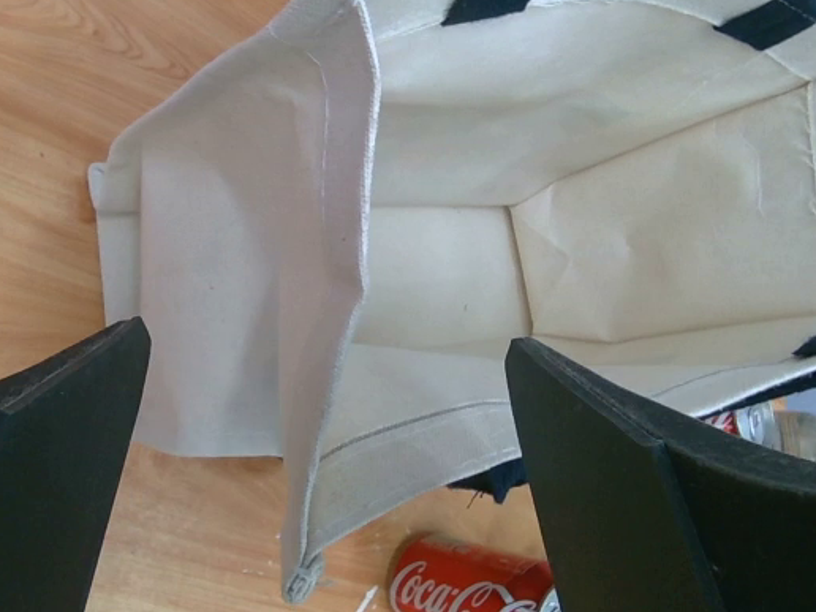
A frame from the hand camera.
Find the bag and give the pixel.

[573, 217]

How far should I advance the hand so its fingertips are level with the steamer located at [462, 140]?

Steamer not found.

